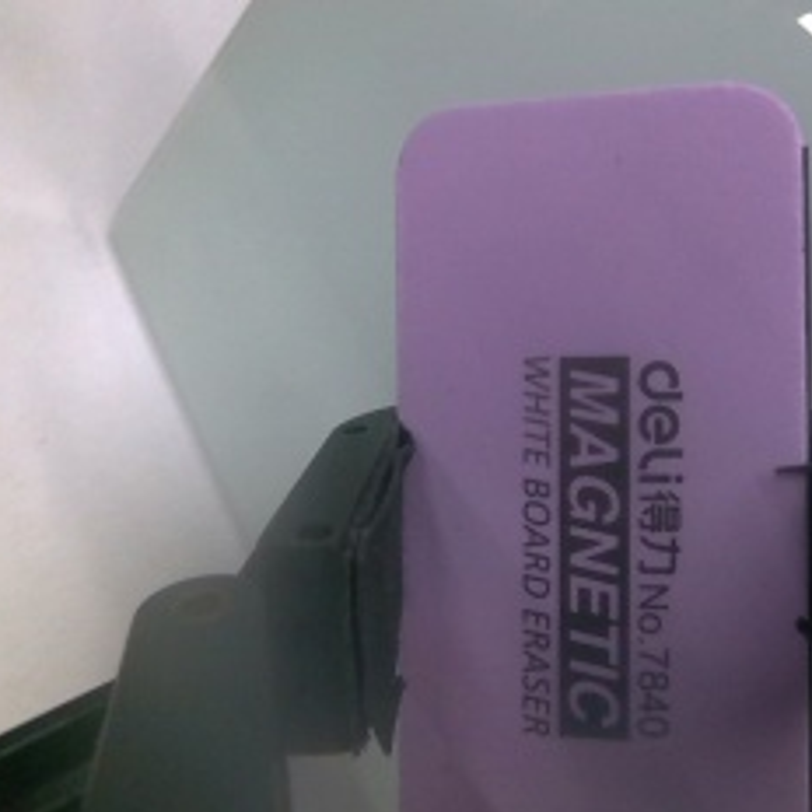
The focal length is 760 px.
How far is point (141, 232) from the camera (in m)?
0.20
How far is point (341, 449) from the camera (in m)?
0.08
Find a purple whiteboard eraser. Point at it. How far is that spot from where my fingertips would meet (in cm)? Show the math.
Where the fingertips would meet: at (586, 478), depth ≈ 11.2 cm
Purple whiteboard eraser: at (607, 719), depth ≈ 7.8 cm
Forward = object depth − fingertip depth = 7.8 − 11.2 = -3.4 cm
Right of the fingertips ≈ -0.1 cm
Down from the fingertips ≈ 2.2 cm
Distance = √(forward² + right² + down²) = √((-3.4)² + (-0.1)² + 2.2²) = 4.1 cm
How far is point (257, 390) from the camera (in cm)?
17.3
